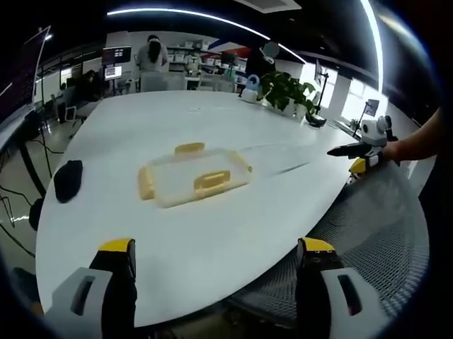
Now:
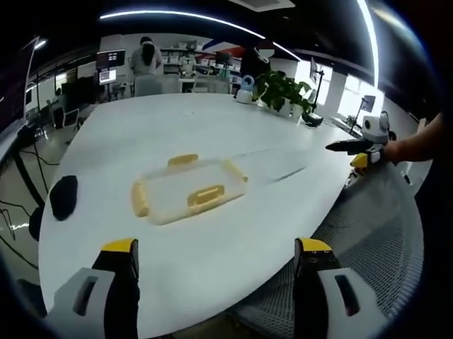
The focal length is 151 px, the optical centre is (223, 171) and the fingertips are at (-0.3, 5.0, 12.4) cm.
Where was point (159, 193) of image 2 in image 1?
[165, 178]
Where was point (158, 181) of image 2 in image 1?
[165, 166]
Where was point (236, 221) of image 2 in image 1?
[240, 207]
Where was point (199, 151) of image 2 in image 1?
[205, 142]
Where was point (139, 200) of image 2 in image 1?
[145, 183]
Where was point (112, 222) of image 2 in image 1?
[117, 205]
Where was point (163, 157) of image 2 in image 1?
[170, 147]
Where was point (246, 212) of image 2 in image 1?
[251, 200]
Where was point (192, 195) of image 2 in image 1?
[198, 178]
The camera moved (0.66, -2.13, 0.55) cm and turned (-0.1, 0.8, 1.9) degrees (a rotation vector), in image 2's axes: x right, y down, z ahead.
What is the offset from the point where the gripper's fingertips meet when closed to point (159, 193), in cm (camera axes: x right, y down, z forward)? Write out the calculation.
Same point in image 1: (165, 178)
Lens distortion: too large to triangulate
Depth by eye ≈ 23.0 cm
Right of the camera ≈ -10.4 cm
Down from the camera ≈ 3.7 cm
From the fingertips = (right, down, depth) - fingertips = (-10.4, 3.7, 23.0) - (-0.3, 5.0, 12.4) = (-10.1, -1.3, 10.6) cm
Between the fingers? no
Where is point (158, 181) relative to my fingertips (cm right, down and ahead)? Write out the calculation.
Same point in image 1: (165, 166)
Lens distortion: small
Without the rotation = (165, 166) rotated by (0.1, -0.8, -1.9) degrees = (162, 168)
Parallax in y = 168 - 181 = -13 px
Pixels from centre = 168 - 171 = -3 px
Depth = (focal length · move down - pixels from centre · move ahead) / parallax = (151 · (-2.13) - (-3) · 0.55) / (-13) = (-321.63 - (-1.65)) / (-13) = -319.98 / (-13) = 24.6 cm
Right of the camera ≈ -11.2 cm
Down from the camera ≈ 1.7 cm
From the fingertips = (right, down, depth) - fingertips = (-11.2, 1.7, 24.6) - (-0.3, 5.0, 12.4) = (-10.9, -3.3, 12.2) cm
Between the fingers? no
